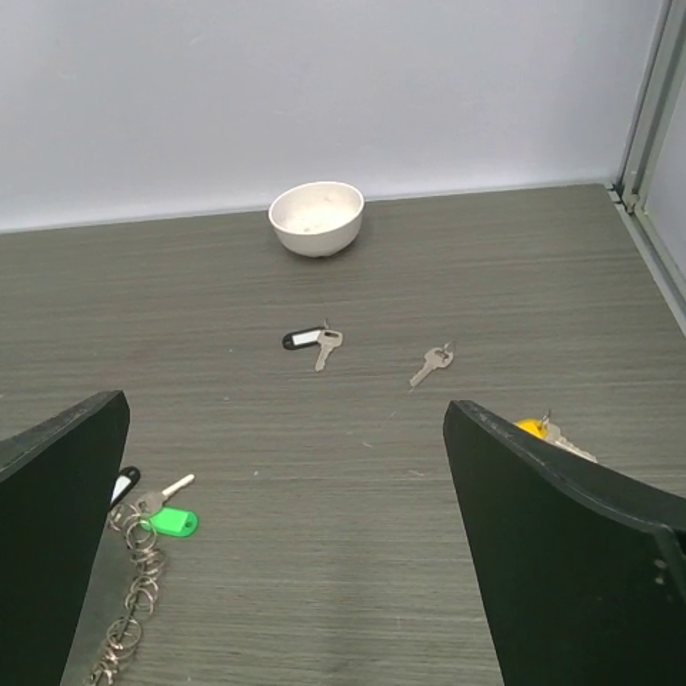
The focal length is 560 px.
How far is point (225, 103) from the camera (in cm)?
69.0
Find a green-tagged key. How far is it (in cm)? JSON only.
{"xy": [170, 522], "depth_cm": 44.2}
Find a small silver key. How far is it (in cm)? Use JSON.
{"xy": [438, 358], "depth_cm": 51.8}
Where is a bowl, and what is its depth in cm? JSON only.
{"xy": [316, 217], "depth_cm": 67.5}
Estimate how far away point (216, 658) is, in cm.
36.7
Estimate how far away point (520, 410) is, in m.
0.463
